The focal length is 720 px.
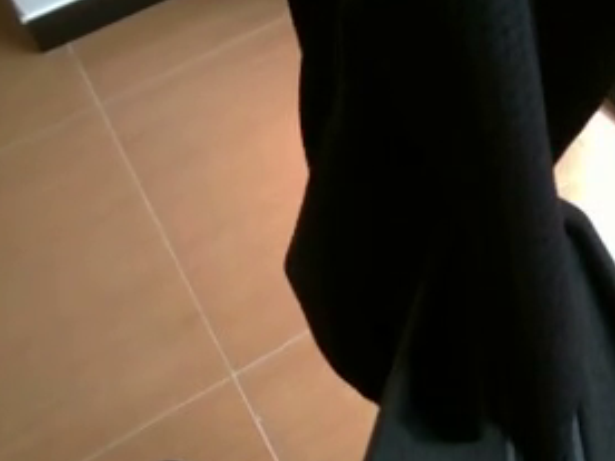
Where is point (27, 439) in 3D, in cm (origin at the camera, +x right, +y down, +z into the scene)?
(-46.5, 36.0, 134.4)

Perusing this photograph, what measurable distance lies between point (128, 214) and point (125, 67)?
0.438 meters

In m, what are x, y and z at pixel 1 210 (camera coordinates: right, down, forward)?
(-0.619, -0.040, 1.657)

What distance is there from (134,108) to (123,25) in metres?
0.294

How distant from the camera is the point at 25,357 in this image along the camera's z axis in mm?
1440

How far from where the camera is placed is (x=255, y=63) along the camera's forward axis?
5.731 ft

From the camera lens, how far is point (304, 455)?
1.203 meters

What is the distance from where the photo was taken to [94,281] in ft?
4.932

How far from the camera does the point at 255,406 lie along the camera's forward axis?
1276 millimetres

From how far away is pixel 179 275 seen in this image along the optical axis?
4.808ft

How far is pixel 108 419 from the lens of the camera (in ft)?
4.361

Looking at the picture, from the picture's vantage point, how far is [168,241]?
1517 millimetres

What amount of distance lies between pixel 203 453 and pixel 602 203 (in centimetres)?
83.3

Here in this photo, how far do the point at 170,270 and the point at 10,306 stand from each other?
30.9 centimetres

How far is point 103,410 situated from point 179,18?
100.7 centimetres

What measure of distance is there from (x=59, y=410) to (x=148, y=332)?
195mm

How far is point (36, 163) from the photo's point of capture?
171.6cm

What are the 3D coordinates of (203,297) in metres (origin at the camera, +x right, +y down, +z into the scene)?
(-0.184, 0.127, 1.426)
